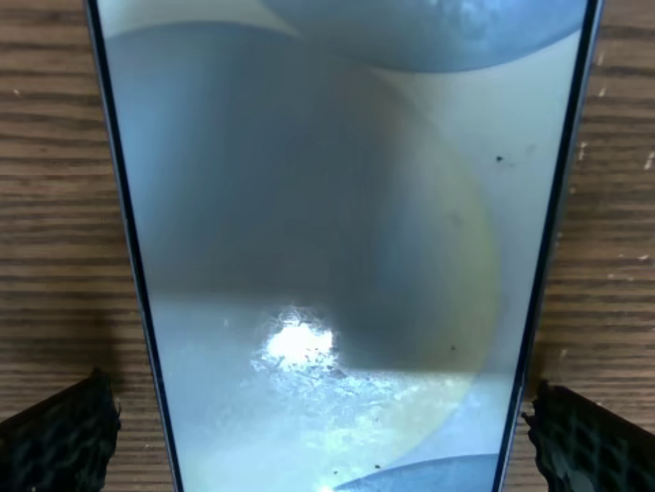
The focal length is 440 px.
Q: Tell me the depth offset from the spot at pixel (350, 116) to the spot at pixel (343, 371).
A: The depth of the spot at pixel (343, 371) exceeds that of the spot at pixel (350, 116) by 0.020 m.
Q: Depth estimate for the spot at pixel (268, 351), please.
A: The distance between the lens and the spot at pixel (268, 351) is 0.096 m.
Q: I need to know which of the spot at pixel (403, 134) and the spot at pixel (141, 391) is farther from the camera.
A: As for the spot at pixel (403, 134) and the spot at pixel (141, 391), the farther away is the spot at pixel (141, 391).
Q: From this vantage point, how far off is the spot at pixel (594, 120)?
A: The distance between the lens and the spot at pixel (594, 120) is 0.078 m.
